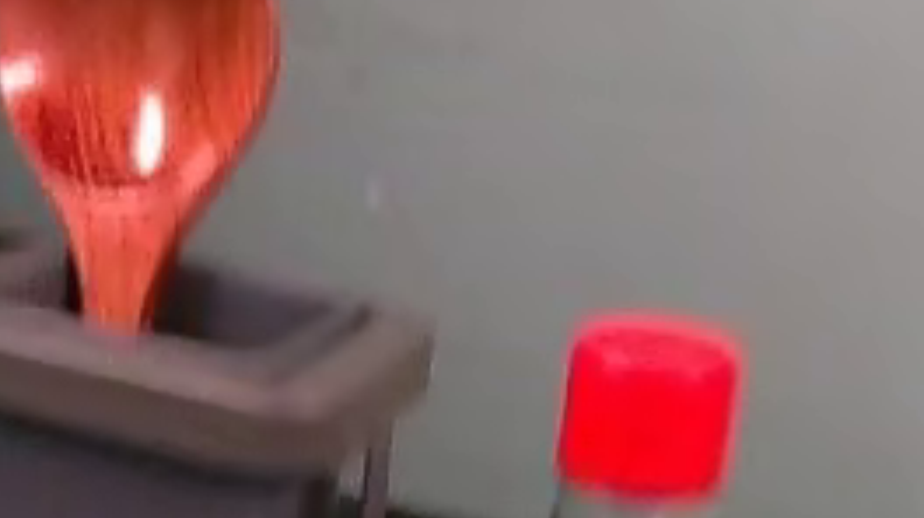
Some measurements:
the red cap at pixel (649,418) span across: 2.7 cm.
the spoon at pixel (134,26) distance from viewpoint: 27.5 cm.
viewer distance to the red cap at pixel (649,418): 22.2 cm.
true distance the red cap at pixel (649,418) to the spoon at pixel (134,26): 13.1 cm.
